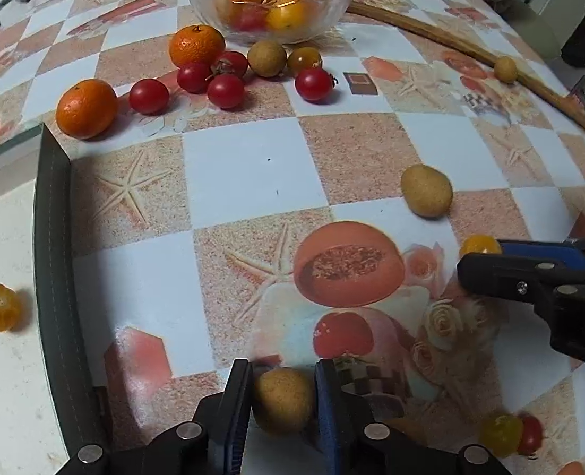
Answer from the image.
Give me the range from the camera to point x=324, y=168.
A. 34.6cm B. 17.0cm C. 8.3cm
B
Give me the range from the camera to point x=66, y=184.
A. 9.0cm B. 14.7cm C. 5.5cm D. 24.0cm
B
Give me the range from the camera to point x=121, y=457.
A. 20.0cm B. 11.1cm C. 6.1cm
C
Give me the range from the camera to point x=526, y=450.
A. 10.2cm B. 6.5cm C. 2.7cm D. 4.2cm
A
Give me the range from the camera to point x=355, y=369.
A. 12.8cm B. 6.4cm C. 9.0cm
A
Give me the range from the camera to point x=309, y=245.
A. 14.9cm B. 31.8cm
A
